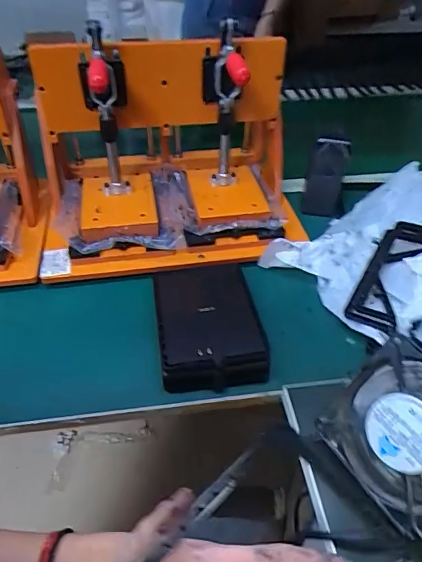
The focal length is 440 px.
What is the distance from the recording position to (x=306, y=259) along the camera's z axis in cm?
60.6

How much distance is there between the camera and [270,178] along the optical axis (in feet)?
2.56

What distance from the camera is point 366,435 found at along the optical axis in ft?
1.21

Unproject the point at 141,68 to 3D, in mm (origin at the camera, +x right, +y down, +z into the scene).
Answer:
(-89, -273, 559)

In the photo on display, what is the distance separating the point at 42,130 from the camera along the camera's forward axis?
586 millimetres

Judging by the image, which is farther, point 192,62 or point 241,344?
point 192,62

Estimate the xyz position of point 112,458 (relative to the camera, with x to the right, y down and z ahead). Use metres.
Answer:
(-0.274, 0.493, 1.209)

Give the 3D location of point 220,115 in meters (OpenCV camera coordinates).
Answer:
(0.014, -0.236, 0.618)

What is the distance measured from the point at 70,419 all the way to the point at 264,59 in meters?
0.47

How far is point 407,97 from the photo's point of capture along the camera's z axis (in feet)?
3.68

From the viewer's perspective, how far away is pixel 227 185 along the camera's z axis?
0.66m

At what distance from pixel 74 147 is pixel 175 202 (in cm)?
22.1

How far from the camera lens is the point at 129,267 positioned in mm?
592

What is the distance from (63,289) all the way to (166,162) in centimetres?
28.1

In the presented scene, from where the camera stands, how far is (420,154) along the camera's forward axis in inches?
52.14

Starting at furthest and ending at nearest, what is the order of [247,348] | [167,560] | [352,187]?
[352,187] → [247,348] → [167,560]

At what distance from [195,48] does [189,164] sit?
199 millimetres

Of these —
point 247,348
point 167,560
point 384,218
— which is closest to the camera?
point 167,560

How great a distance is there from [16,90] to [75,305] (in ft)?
1.06

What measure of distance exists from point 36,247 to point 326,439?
19.01 inches

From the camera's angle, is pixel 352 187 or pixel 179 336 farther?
pixel 352 187

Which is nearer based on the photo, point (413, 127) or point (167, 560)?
point (167, 560)

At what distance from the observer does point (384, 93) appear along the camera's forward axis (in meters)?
1.10
